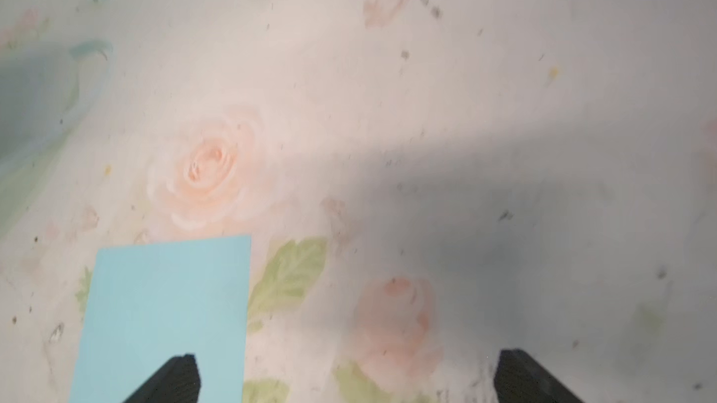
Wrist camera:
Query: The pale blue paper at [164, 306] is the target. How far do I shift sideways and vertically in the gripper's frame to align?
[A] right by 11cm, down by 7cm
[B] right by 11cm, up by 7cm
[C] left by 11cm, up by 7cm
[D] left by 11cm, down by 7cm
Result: D
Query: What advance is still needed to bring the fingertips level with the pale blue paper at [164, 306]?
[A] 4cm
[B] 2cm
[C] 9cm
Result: C
